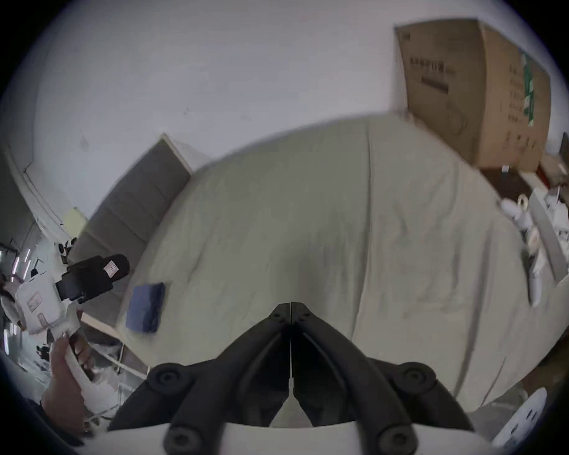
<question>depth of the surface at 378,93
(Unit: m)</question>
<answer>I'd say 0.676 m.</answer>
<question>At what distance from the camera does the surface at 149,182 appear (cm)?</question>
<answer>Its depth is about 83.5 cm.</answer>
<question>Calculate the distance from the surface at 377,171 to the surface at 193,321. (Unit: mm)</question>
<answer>Estimated: 667 mm.</answer>
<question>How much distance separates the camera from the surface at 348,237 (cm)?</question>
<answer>The depth is 37.8 cm.</answer>
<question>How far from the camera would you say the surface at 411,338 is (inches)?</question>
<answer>It's 8.2 in away.</answer>
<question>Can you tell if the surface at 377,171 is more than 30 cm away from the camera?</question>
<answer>yes</answer>
